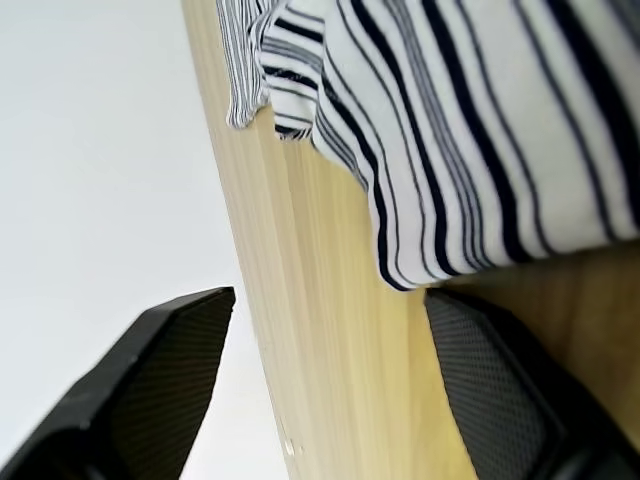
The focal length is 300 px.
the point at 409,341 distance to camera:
12.9 cm
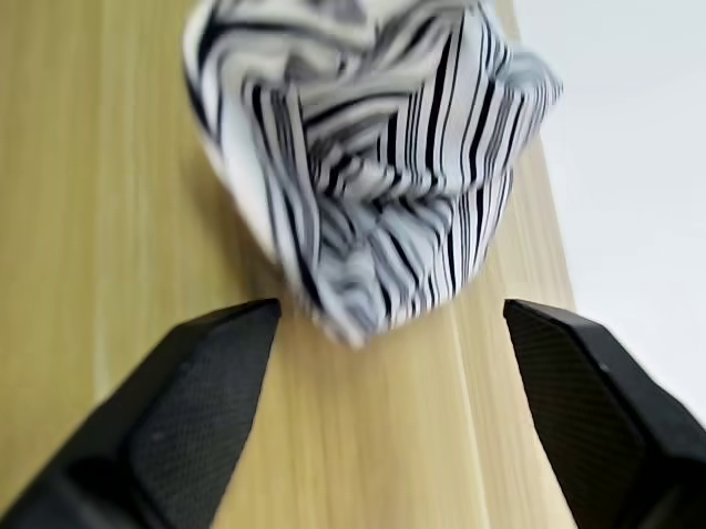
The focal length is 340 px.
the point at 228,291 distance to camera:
11.4 cm
